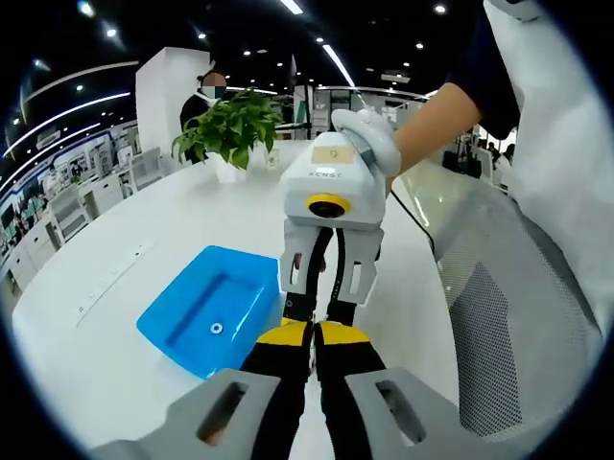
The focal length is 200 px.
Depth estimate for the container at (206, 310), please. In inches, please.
9
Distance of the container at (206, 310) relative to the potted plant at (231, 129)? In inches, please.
20
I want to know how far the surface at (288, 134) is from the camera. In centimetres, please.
284
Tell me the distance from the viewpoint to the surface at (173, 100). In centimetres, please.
203
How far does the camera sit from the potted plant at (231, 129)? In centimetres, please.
51
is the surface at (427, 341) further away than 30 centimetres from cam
no
